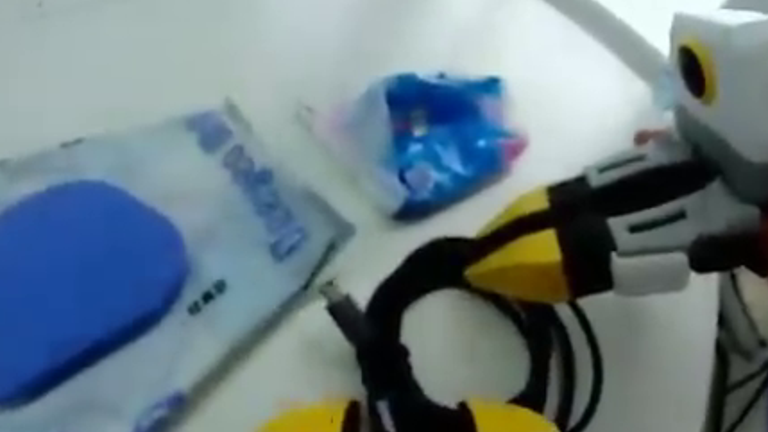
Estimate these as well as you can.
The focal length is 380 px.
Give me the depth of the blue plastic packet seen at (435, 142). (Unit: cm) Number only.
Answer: 21.2
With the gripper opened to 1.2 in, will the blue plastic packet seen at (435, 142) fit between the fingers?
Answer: no
